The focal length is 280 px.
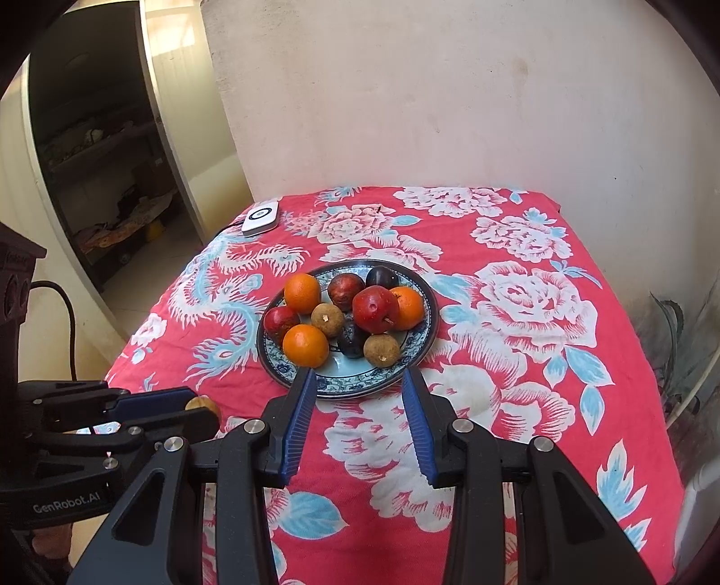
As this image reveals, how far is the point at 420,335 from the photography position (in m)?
0.202

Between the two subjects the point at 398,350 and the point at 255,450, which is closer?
the point at 255,450

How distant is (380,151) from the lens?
0.411 metres

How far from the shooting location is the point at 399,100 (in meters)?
0.343

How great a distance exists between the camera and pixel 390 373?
18.2 cm

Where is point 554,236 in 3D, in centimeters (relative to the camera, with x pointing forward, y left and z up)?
(28.5, -24.8, 8.4)

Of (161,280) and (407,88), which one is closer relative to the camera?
(407,88)

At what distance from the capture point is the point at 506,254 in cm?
27.0

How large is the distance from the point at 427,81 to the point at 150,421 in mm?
489

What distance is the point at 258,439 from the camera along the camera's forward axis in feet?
0.234

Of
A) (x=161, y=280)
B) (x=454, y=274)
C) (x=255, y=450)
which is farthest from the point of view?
(x=161, y=280)

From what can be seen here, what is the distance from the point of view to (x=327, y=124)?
0.392 m

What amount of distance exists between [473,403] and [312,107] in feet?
1.543

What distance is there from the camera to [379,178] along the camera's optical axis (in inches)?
17.50

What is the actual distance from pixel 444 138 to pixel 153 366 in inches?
19.91

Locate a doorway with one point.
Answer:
[104, 180]

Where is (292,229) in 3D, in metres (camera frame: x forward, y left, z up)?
(0.395, 0.102, 0.109)
